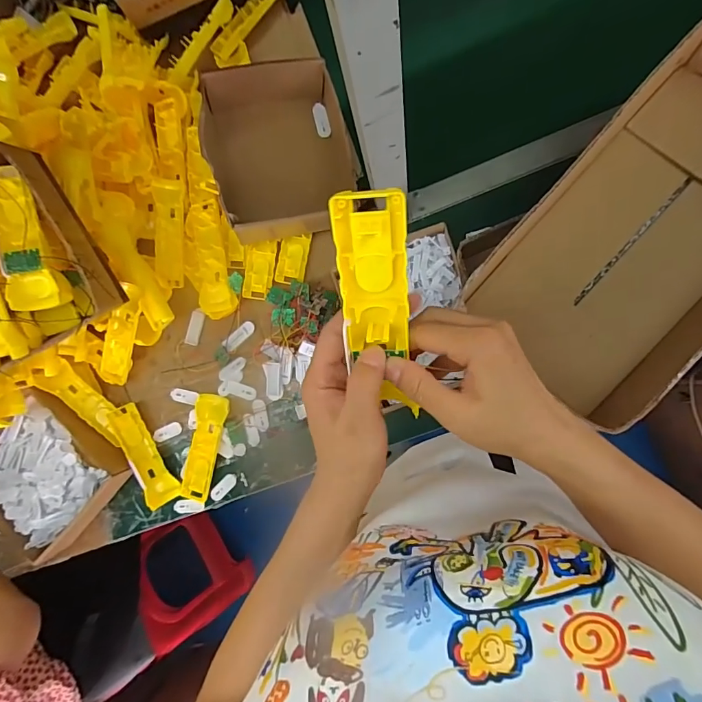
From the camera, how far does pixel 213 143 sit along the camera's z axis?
0.583m

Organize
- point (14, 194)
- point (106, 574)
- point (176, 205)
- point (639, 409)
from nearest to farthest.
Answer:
point (639, 409)
point (14, 194)
point (176, 205)
point (106, 574)

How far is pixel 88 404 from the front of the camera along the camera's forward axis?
2.110 feet

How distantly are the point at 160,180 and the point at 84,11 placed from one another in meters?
0.331

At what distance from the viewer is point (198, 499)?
2.129 feet

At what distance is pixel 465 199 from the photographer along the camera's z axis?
61.9 cm

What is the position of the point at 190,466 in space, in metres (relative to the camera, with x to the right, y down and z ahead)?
(-0.243, 0.176, 0.644)

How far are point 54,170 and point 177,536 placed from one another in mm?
942

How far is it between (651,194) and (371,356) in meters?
0.448

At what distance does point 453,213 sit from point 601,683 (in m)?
0.567

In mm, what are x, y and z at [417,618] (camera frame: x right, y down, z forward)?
(32, 127, 201)

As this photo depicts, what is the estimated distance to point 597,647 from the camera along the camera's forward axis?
0.174 metres

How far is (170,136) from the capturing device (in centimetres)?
64.1

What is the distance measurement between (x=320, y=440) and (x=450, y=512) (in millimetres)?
115

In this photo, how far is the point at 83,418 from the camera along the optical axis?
628mm

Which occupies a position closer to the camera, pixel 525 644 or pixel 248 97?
pixel 525 644

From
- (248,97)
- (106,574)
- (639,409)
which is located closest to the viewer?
(639,409)

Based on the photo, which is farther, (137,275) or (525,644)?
(137,275)

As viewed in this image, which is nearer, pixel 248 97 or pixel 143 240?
pixel 248 97

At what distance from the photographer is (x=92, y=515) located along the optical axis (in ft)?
2.216

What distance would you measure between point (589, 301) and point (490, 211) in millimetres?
197

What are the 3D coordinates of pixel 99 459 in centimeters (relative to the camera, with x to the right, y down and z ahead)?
(-36.4, 15.8, 61.6)

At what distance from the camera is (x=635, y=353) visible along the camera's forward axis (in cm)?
50.0
